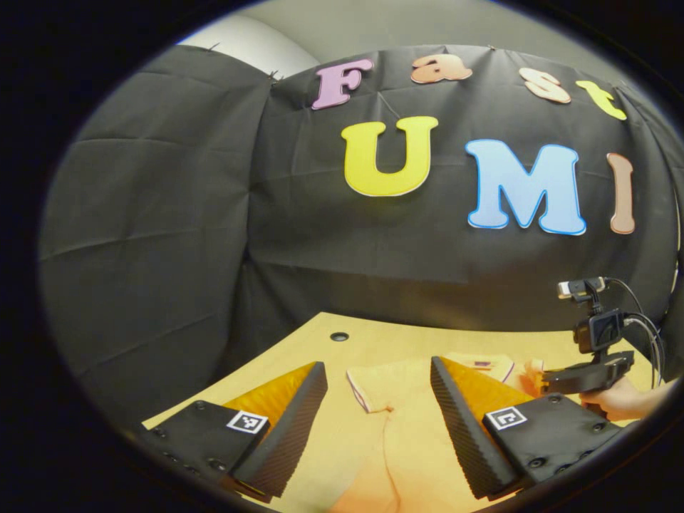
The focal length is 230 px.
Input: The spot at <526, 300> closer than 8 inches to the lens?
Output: no
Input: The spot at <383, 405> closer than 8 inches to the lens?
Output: no
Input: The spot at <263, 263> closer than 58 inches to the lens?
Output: yes
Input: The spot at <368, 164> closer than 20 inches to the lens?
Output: no
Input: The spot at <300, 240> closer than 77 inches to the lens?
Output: yes
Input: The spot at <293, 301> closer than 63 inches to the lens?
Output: yes
